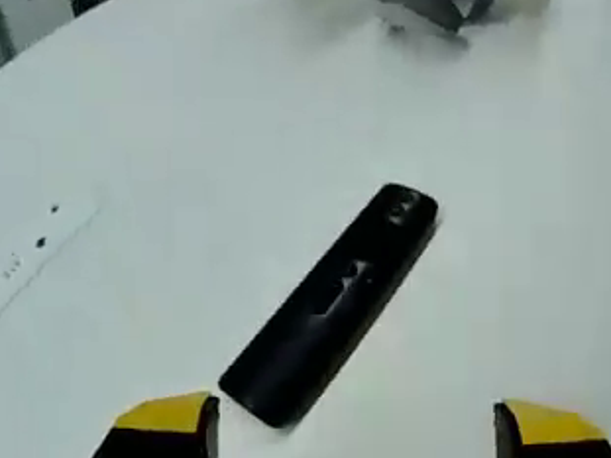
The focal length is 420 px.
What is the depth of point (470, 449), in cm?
16.1
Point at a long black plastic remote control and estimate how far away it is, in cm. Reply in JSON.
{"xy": [287, 366], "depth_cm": 18.3}
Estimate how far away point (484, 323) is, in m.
0.21
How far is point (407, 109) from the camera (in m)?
0.34
